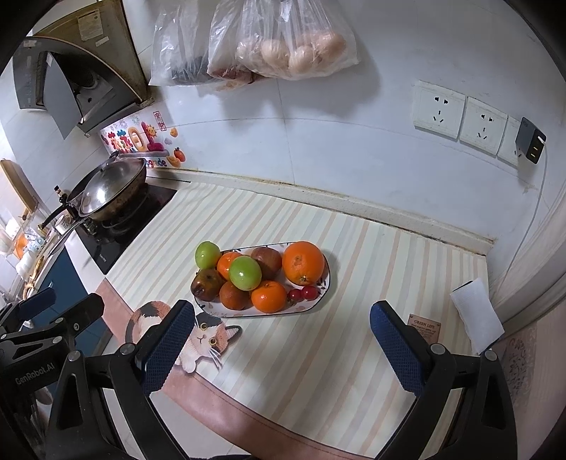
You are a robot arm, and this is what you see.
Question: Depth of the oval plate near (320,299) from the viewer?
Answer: About 37.9 cm

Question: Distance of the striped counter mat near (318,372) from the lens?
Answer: About 31.9 cm

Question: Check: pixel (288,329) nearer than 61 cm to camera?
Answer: Yep

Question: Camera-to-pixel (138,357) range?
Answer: About 6.3 cm

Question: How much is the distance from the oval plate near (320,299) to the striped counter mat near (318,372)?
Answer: About 13.1 cm

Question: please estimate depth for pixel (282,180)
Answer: About 57.8 cm

